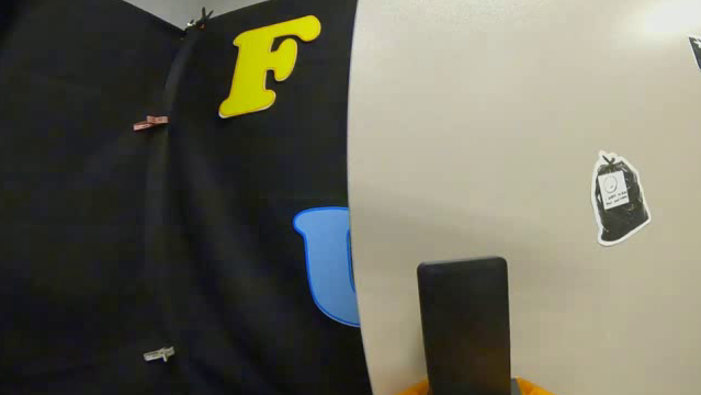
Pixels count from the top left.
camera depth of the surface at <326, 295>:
73.6 cm
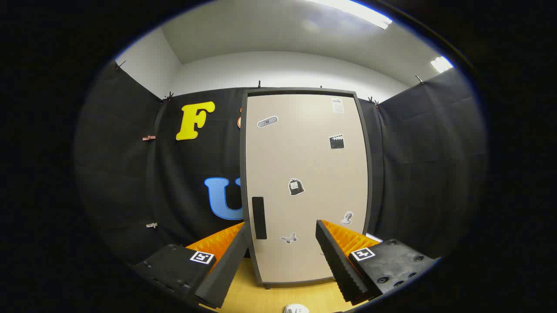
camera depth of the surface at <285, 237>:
35.6 cm
